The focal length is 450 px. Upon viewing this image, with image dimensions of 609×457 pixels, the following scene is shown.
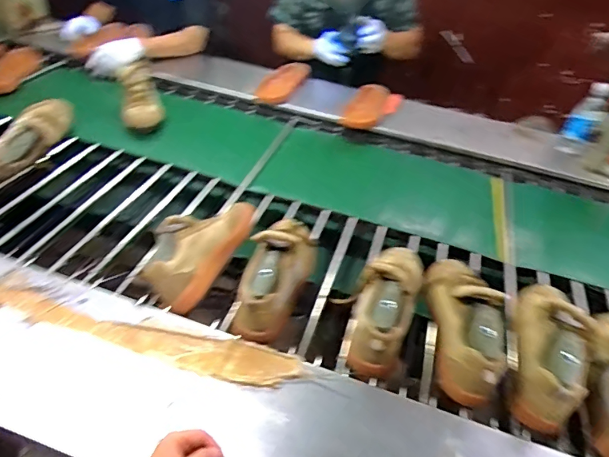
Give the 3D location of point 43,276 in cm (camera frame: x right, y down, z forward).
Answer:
(-47.2, 8.7, 80.0)

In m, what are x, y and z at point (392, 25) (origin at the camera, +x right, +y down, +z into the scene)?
(0.307, -0.710, 1.541)

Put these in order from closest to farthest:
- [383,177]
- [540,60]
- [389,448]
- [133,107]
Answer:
[389,448]
[133,107]
[383,177]
[540,60]

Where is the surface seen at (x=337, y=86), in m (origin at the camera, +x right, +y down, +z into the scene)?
(0.109, -0.472, 1.469)

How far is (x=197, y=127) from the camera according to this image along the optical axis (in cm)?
120.3

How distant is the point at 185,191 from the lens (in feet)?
3.539

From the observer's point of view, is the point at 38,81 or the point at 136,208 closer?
the point at 136,208

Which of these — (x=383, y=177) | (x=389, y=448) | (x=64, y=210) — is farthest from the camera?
(x=383, y=177)

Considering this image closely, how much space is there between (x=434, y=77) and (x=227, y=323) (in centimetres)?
187.0

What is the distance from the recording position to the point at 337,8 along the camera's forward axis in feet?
5.075

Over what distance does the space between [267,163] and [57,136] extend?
551mm

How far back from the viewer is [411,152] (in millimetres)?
1324

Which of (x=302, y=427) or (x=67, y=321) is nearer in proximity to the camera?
(x=302, y=427)

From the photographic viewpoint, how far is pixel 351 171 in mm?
1316

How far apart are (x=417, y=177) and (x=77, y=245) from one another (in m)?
0.940

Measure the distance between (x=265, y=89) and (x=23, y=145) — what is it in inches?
28.30

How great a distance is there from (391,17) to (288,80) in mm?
427

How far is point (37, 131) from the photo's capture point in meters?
1.109

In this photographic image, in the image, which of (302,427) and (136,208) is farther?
(136,208)

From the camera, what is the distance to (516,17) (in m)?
2.056

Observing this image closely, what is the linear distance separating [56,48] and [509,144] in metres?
1.595

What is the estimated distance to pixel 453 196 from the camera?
4.414 ft

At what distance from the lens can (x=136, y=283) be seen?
2.738 ft
